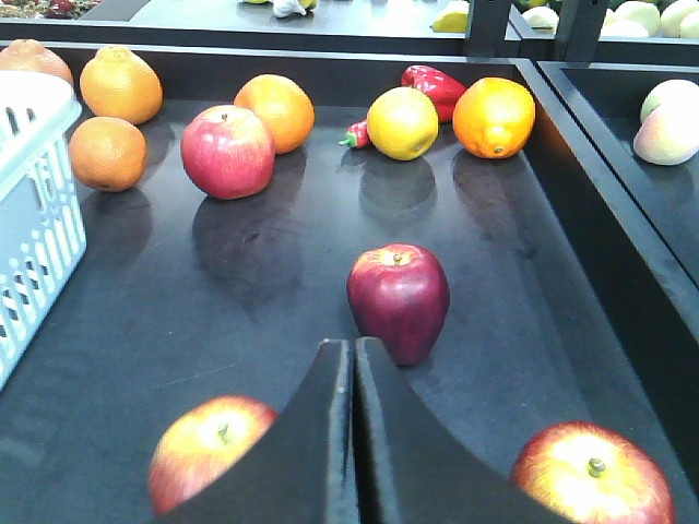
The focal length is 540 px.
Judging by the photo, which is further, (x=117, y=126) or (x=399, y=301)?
(x=117, y=126)

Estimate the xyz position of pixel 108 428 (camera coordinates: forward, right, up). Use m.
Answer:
(0.363, -0.161, -0.124)

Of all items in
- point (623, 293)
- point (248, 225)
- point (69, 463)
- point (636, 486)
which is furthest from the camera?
point (248, 225)

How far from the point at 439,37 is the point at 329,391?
33.42 inches

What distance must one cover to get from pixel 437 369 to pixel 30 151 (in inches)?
12.77

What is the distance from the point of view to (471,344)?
416 mm

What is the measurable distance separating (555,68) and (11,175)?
2.177 ft

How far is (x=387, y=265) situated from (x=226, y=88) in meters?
0.530

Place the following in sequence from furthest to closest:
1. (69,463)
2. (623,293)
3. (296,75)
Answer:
(296,75) > (623,293) > (69,463)

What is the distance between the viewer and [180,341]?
1.401 feet

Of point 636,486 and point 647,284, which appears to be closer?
point 636,486

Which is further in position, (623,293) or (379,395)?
(623,293)

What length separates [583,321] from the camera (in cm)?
43.5

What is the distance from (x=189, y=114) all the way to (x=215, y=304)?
16.10 inches

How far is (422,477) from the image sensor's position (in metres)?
0.067

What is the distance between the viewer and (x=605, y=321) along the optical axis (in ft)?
1.427

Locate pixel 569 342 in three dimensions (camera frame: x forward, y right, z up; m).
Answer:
(0.418, 0.170, -0.076)

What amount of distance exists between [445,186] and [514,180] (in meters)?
0.078

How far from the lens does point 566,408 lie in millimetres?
371

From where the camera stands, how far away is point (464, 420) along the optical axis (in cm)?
36.3

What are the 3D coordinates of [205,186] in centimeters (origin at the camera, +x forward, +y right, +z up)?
(55.8, -14.8, 6.0)

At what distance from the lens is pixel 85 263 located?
0.501 metres

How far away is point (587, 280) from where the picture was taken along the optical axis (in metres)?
0.473
